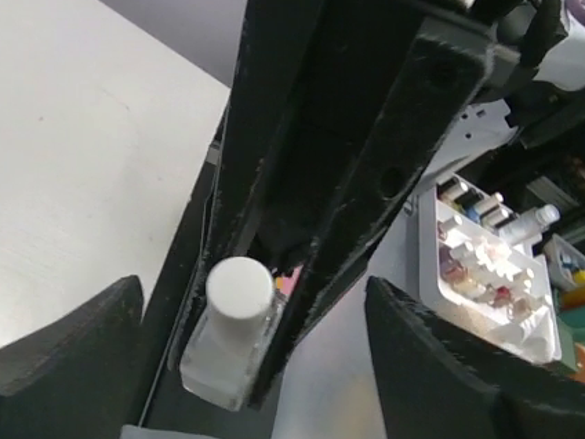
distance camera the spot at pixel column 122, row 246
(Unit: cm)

The distance from the camera to the spot at pixel column 122, row 246 comes out to 54.4 centimetres.

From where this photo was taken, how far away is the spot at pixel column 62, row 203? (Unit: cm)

In this image, the depth of the spot at pixel column 62, row 203 is roughly 52.5 centimetres.

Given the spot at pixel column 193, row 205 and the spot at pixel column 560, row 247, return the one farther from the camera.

Comparing the spot at pixel column 193, row 205 with the spot at pixel column 560, row 247, the object at greater depth is the spot at pixel column 560, row 247.

